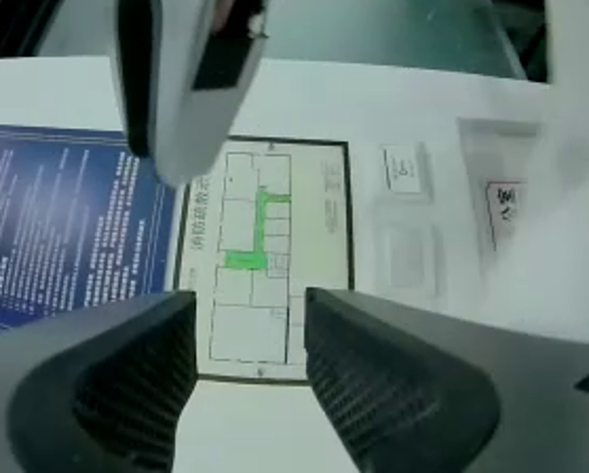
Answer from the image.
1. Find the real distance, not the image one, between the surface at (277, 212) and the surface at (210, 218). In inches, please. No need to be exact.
3
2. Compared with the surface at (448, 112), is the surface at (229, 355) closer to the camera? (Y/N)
Y
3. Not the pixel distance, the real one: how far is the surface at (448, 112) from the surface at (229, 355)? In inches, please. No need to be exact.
18
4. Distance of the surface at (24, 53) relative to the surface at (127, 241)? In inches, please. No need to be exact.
42
